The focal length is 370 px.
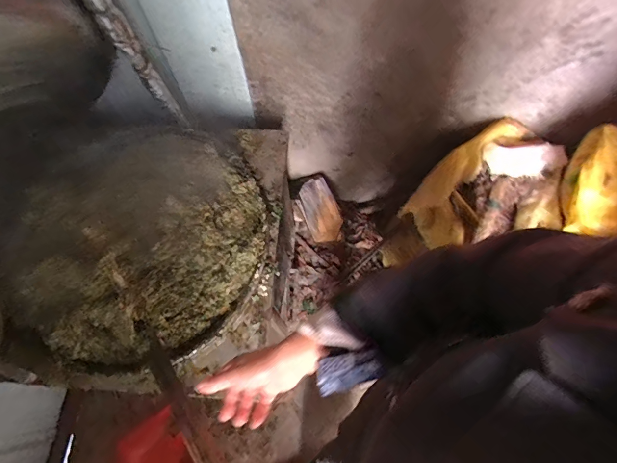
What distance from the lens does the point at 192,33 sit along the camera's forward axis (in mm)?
810

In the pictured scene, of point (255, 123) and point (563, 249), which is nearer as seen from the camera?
point (563, 249)

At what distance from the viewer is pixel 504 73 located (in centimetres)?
84.9

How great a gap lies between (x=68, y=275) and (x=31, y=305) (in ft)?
0.315

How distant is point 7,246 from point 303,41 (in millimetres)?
781

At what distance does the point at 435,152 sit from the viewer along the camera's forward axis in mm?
1130

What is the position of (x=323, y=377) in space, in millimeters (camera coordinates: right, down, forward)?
(16, 152, 385)

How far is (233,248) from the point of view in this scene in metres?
0.774

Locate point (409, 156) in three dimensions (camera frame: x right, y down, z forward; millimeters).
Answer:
(320, -236, 1172)

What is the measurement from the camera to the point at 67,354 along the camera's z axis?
0.718m

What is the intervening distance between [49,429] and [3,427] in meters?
0.175

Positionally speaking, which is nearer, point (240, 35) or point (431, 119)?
point (240, 35)

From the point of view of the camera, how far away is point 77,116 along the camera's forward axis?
848 mm

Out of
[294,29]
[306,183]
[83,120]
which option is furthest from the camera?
[306,183]

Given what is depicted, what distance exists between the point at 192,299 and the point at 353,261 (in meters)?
0.820

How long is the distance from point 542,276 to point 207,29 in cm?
79.8

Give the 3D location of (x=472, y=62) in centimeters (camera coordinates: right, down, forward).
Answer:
(36.9, -38.1, 83.5)

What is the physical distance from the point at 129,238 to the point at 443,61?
0.803m

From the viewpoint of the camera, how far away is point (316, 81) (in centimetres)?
91.1

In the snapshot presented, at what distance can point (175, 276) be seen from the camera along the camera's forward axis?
74.6 centimetres

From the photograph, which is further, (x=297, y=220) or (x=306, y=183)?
(x=297, y=220)

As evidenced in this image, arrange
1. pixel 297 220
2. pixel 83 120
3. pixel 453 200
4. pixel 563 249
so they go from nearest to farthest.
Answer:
pixel 563 249
pixel 83 120
pixel 453 200
pixel 297 220

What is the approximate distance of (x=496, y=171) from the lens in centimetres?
98.3
